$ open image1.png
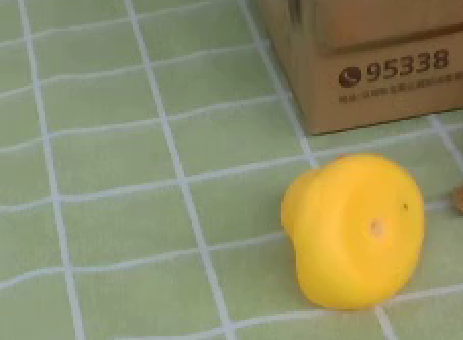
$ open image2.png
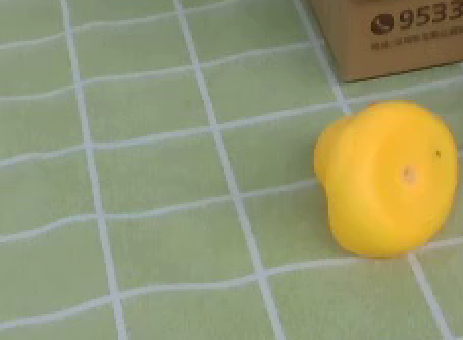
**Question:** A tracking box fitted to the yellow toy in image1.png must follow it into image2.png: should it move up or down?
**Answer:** up

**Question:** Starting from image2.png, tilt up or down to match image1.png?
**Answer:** up

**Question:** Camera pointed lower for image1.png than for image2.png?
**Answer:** no

